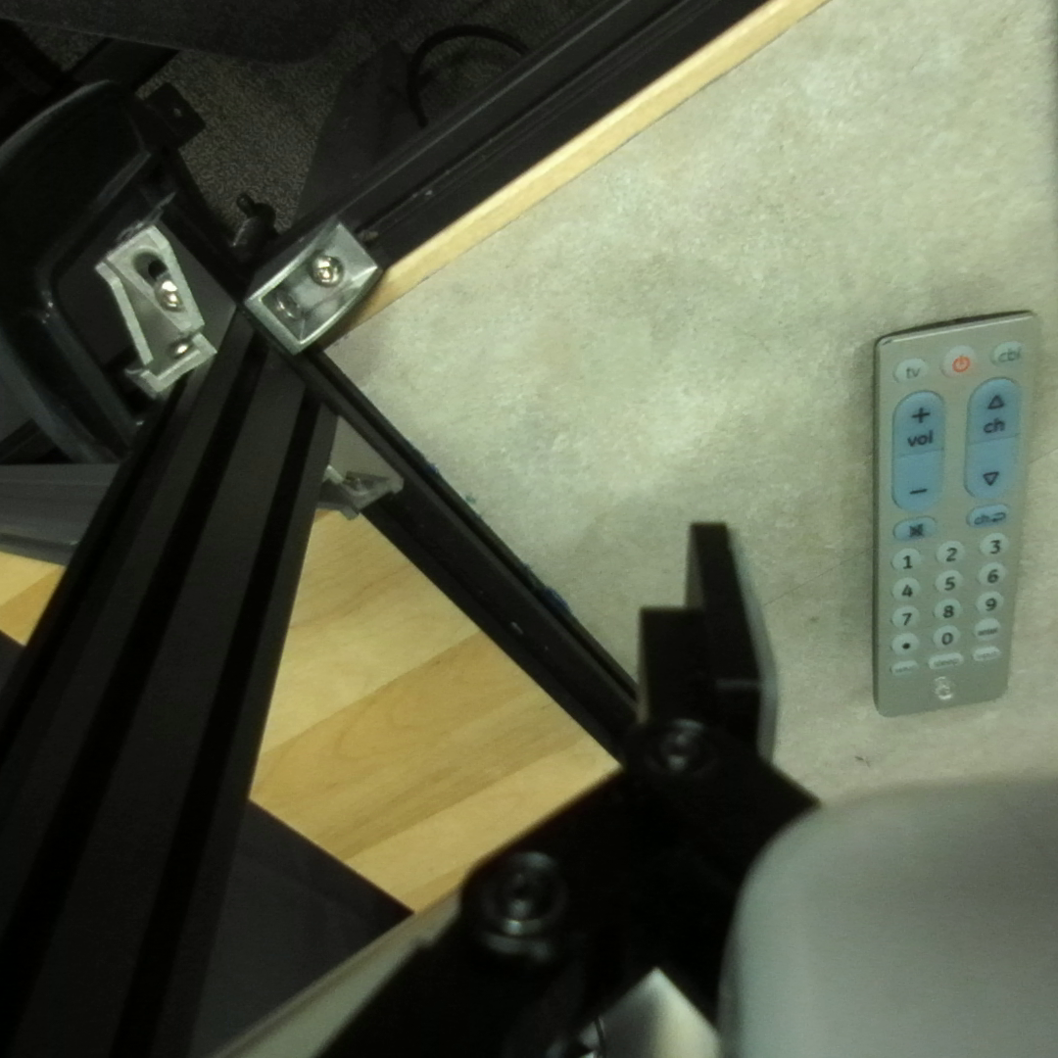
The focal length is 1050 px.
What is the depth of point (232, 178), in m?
1.149
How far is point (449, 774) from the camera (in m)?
0.423
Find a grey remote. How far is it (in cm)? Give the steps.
Location: (952, 521)
Edges: (874, 513), (1022, 514)
Apparent size = sqrt((1022 - 874)**2 + (514 - 513)**2) = 148 px
Physical size ~ 4.8 cm
Depth = focal length * physical size / apparent size = 1050 * 4.8 / 148 = 34.1 cm
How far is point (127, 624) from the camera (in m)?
0.186
